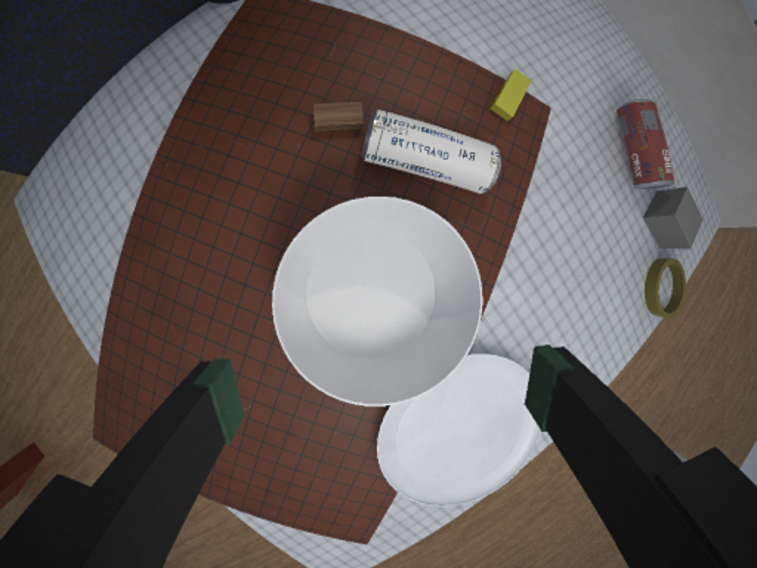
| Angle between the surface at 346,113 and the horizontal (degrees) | 0° |
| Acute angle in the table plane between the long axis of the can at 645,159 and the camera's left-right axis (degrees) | 80° |
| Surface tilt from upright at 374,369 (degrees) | 25° |
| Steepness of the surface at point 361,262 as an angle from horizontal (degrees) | 0° |
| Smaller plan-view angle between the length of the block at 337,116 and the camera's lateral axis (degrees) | 4° |
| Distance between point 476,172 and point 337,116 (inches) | 6 inches |
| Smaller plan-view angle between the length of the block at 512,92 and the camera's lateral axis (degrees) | 59° |
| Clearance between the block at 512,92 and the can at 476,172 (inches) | 2 inches |
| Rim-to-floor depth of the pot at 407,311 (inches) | 3 inches |
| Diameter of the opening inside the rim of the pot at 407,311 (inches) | 7 inches |
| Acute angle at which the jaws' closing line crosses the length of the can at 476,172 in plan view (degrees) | 15° |
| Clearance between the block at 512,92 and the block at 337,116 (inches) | 6 inches |
